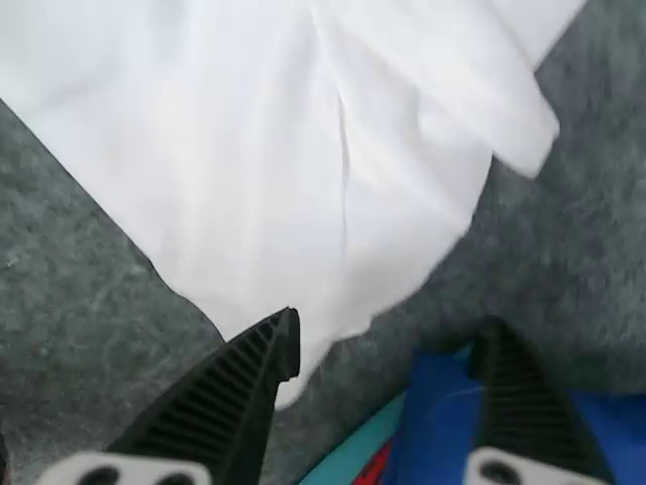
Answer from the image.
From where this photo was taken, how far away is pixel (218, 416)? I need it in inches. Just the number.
3.5

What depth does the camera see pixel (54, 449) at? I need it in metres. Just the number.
0.212

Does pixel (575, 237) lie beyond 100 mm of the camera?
Yes.

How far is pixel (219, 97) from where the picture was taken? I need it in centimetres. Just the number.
16.5

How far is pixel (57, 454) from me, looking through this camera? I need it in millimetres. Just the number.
212

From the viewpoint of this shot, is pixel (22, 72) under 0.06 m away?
No.

